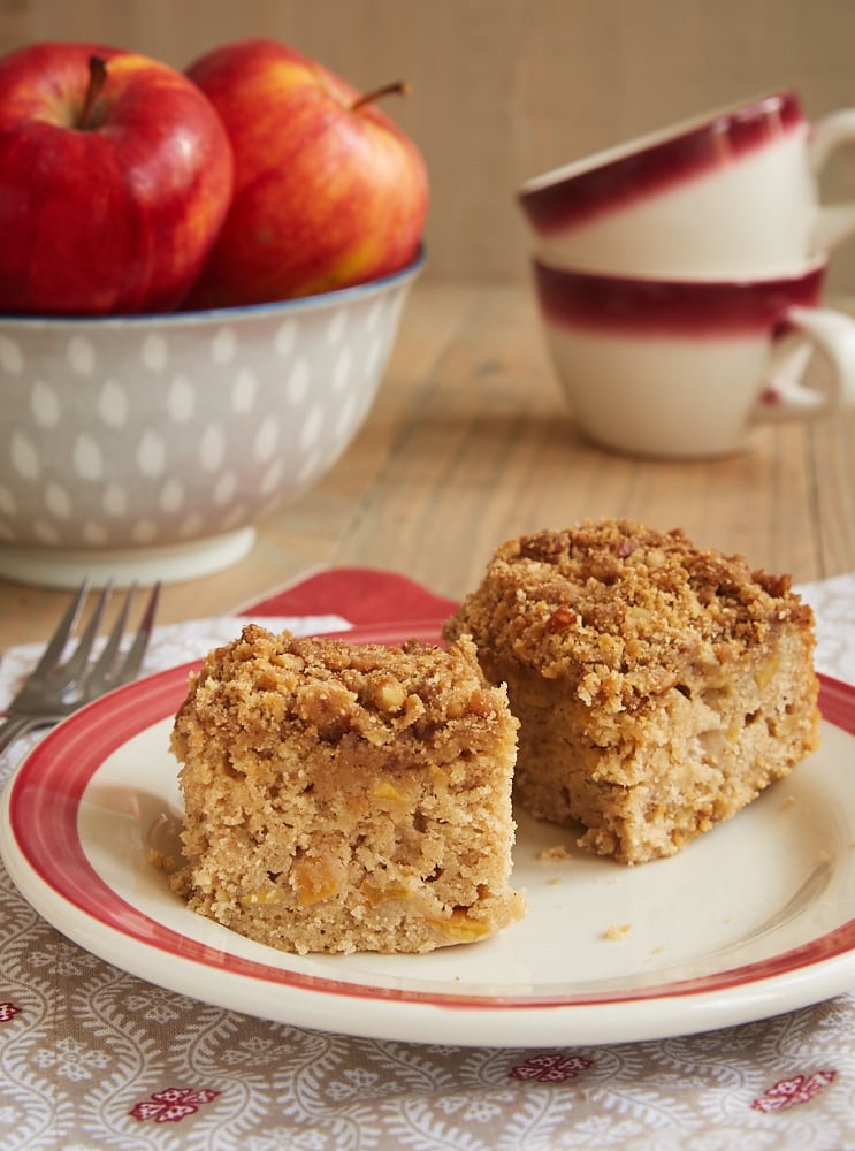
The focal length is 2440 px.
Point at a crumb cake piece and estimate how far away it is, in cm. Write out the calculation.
Position in the image: (642, 679)
Edge pixels: (487, 569), (780, 776)
Apparent size = √((780 − 487)² + (776 − 569)²) = 359 px
True size ≈ 7.6 cm
Depth = focal length × true size / apparent size = 2440 × 7.6 / 359 = 51.7 cm
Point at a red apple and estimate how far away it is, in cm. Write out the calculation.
Position in the image: (305, 180)
Edge pixels: (266, 42), (337, 286)
Apparent size = √((337 − 266)² + (286 − 42)²) = 254 px
True size ≈ 6.9 cm
Depth = focal length × true size / apparent size = 2440 × 6.9 / 254 = 66.3 cm
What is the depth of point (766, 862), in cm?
50.4
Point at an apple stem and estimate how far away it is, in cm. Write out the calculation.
Position in the image: (92, 89)
Edge pixels: (83, 130), (100, 58)
Apparent size = √((100 − 83)² + (130 − 58)²) = 74 px
True size ≈ 1.9 cm
Depth = focal length × true size / apparent size = 2440 × 1.9 / 74 = 62.6 cm
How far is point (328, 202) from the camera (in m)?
0.65
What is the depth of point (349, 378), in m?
0.67
